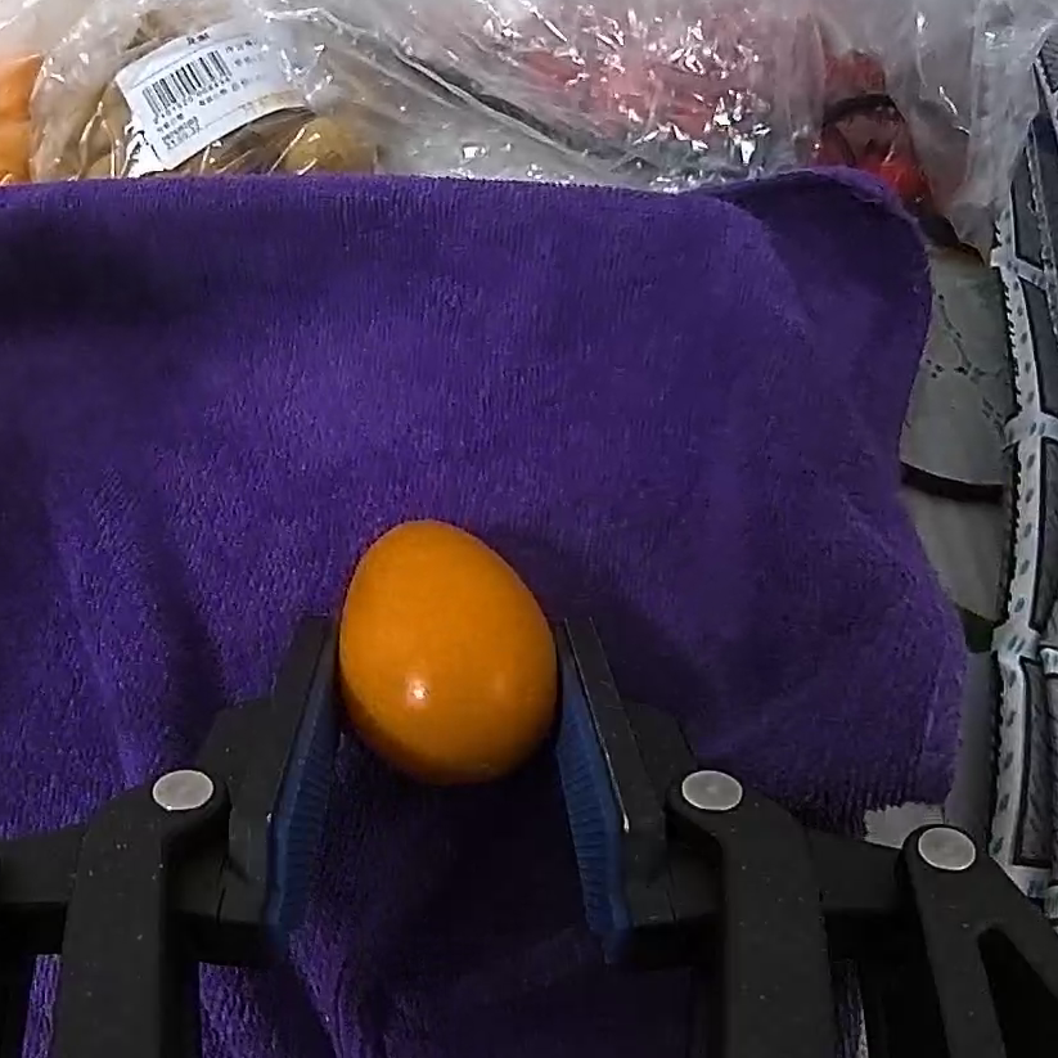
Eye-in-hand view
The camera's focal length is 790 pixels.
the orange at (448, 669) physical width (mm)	30
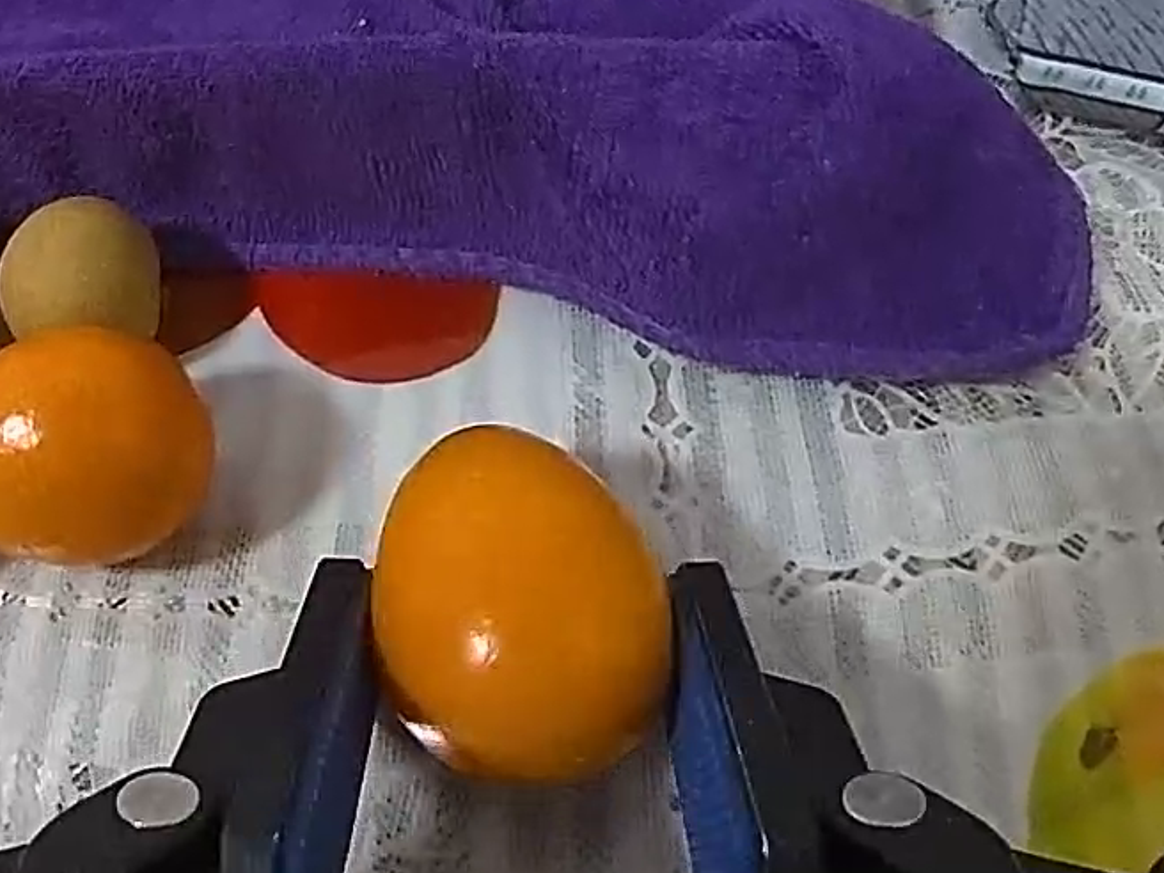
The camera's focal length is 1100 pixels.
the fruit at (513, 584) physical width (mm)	30
